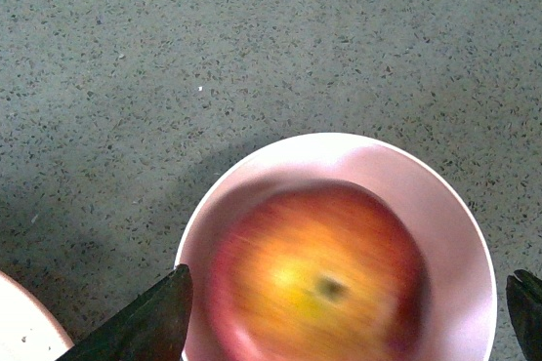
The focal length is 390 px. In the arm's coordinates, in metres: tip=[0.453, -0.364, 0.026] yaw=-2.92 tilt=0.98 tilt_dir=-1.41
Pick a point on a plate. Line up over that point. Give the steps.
Plate: at (31, 338)
Where the gripper would land: (338, 288)
Error right in the image ≈ -0.106 m
Error up in the image ≈ -0.010 m
Image right, in the arm's axes = (cos(yaw), sin(yaw)) = (cos(-2.92), sin(-2.92)) = (-0.976, -0.220)
Image up, in the arm's axes = (-sin(yaw), cos(yaw)) = (0.220, -0.976)
Move = error right * image right + error up * image up = -0.106 * (-0.976, -0.220) + (-0.010) * (0.220, -0.976) = (0.101, 0.033) m
Goal = tip + move = (0.453, -0.364) + (0.101, 0.033) = (0.554, -0.331) m
Length of the move = sqrt(0.101^2 + 0.033^2) = 0.106 m
Already lined up (within 0.02 m)? 0.106 >= 0.02, so no
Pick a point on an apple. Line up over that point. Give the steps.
Apple: at (317, 271)
Where the gripper would land: (338, 288)
Error right in the image ≈ -0.006 m
Error up in the image ≈ 0.004 m
Image right, in the arm's axes = (cos(yaw), sin(yaw)) = (cos(-2.92), sin(-2.92)) = (-0.976, -0.220)
Image up, in the arm's axes = (-sin(yaw), cos(yaw)) = (0.220, -0.976)
Move = error right * image right + error up * image up = -0.006 * (-0.976, -0.220) + 0.004 * (0.220, -0.976) = (0.007, -0.003) m
Goal = tip + move = (0.453, -0.364) + (0.007, -0.003) = (0.460, -0.367) m
Length of the move = sqrt(0.007^2 + (-0.003)^2) = 0.008 m
Already lined up (within 0.02 m)? 0.008 < 0.02, so yes
